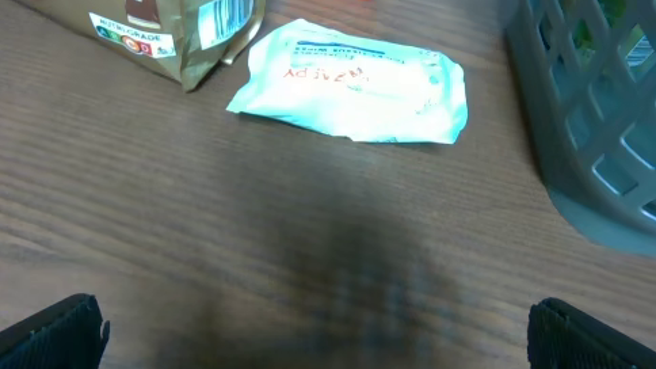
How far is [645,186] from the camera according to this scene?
0.183 meters

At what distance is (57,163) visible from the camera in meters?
0.217

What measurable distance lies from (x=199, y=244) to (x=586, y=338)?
0.165 meters

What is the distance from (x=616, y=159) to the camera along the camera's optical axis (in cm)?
18.9

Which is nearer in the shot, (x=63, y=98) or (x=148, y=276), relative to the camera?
(x=148, y=276)

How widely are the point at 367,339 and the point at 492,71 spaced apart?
0.202 metres

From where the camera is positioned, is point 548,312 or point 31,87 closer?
point 548,312

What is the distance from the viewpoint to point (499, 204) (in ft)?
0.792

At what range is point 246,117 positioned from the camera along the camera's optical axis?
0.249 meters

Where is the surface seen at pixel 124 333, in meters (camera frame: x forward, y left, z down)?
(0.181, 0.084, 0.061)

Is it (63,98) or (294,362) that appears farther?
(63,98)

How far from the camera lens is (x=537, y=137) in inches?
10.38

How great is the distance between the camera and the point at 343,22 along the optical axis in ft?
0.999

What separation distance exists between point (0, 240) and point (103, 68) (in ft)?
0.369

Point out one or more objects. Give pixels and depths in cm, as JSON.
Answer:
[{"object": "light blue packet", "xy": [351, 80], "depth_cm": 23.2}]

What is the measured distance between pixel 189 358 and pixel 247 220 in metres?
0.066

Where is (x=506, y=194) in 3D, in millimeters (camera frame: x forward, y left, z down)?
(245, -98, 5)

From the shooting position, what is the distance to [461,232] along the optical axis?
229mm
